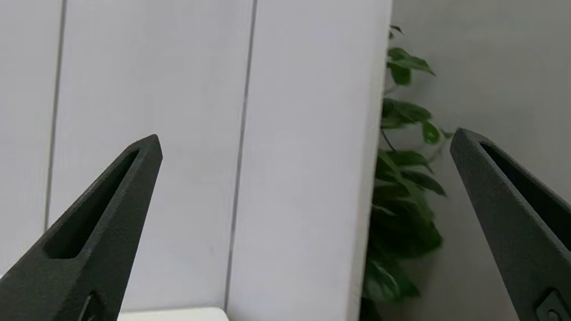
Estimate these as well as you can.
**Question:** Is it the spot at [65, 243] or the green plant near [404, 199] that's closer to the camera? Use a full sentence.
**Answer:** Comparing the spot at [65, 243] and the green plant near [404, 199], the smaller distance from the camera belongs to the spot at [65, 243].

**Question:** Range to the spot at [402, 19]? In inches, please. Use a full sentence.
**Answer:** From where the picture was taken, the spot at [402, 19] is about 55.8 inches away.

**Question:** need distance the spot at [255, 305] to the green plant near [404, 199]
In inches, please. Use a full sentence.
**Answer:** The direct distance between the spot at [255, 305] and the green plant near [404, 199] works out to 17.5 inches.

